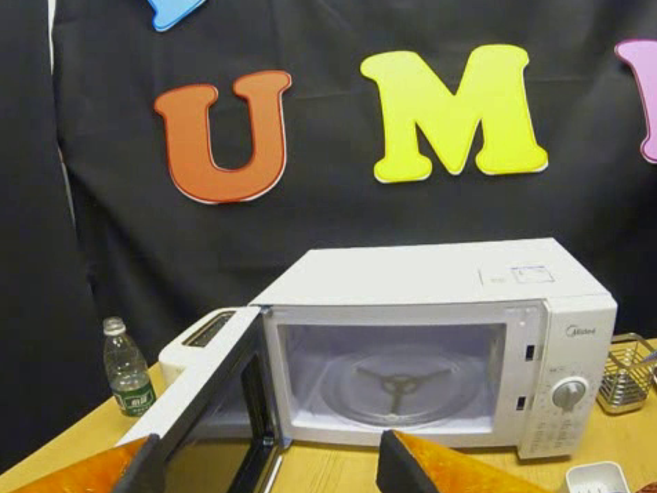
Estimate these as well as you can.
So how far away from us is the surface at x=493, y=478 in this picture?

10.5 centimetres or so.

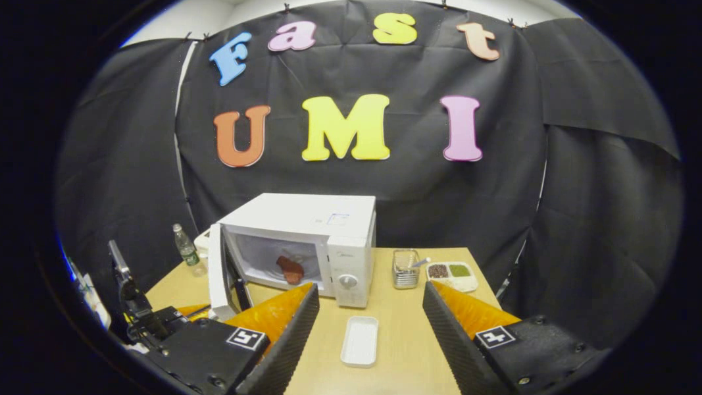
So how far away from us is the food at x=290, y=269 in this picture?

61.6 centimetres or so.

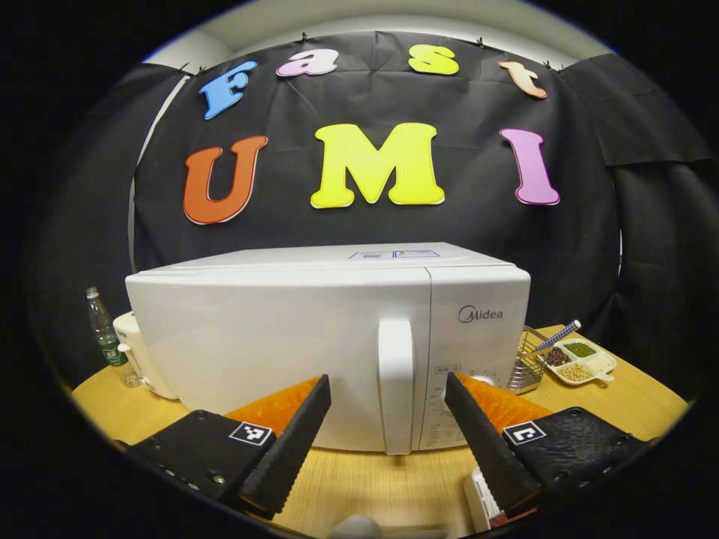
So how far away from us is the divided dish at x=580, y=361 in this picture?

24.6 centimetres or so.

